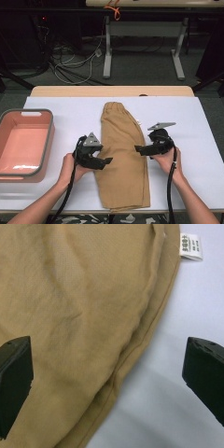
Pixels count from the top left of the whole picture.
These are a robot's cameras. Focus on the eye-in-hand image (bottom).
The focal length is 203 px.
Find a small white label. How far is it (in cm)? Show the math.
Position in the image: (189, 247)
Endpoints: (180, 246), (200, 246)
Size in the image = 200 - 180 = 20 px
True size ≈ 1.6 cm
Distance = focal length × true size / size in the image = 203 × 1.6 / 20 = 16.2 cm
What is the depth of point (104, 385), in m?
0.12
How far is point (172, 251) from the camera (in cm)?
15.8
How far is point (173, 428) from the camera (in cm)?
10.4
